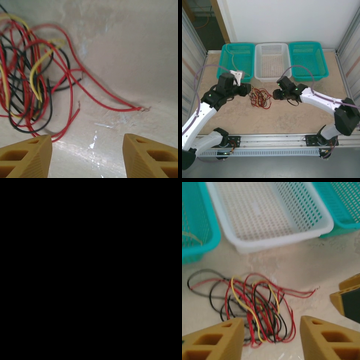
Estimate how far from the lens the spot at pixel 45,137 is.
8.4 cm.
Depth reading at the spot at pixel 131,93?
18.7 cm.
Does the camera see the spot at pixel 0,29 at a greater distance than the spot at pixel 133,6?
Yes.
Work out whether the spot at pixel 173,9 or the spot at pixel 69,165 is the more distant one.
The spot at pixel 69,165.
